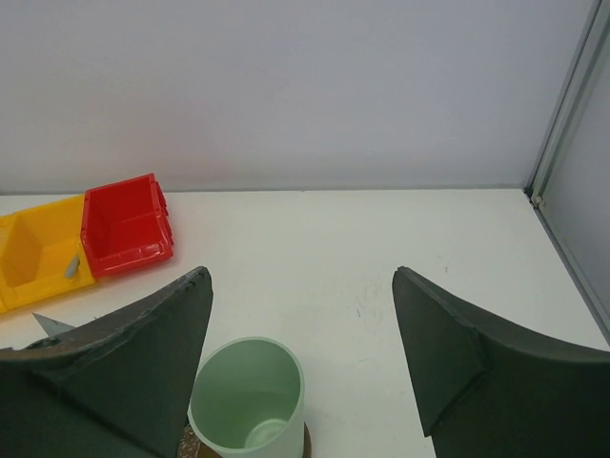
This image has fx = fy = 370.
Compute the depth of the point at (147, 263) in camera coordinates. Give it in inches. 22.6 in
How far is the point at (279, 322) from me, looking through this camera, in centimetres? 49.9 cm
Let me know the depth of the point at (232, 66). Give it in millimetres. 615 mm
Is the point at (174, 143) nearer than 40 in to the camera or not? Yes
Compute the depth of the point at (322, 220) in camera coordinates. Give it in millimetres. 650 mm
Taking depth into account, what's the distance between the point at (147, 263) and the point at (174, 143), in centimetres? 26.9 cm
